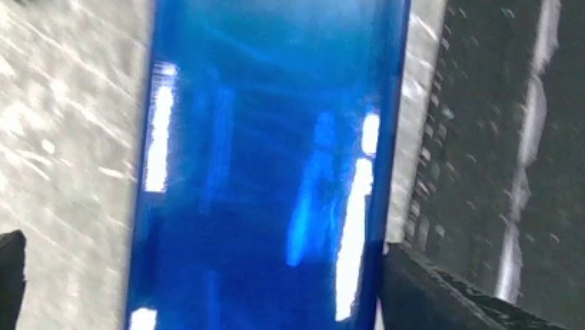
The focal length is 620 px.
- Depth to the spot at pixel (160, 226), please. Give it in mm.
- 144 millimeters
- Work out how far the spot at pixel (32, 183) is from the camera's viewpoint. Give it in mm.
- 426 millimeters
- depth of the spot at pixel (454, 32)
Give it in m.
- 0.446 meters
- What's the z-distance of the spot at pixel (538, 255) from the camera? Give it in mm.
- 408 millimeters
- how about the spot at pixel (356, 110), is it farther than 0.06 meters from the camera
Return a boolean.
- True
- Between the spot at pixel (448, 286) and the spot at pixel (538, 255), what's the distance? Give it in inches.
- 12.6 inches
